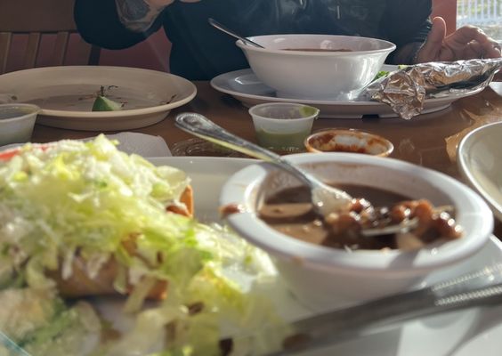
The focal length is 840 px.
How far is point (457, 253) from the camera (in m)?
0.393
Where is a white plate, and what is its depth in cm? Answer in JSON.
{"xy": [328, 109], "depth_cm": 72.1}
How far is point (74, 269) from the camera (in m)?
0.450
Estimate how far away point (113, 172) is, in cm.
49.0
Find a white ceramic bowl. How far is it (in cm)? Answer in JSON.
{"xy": [356, 265], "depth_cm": 38.9}
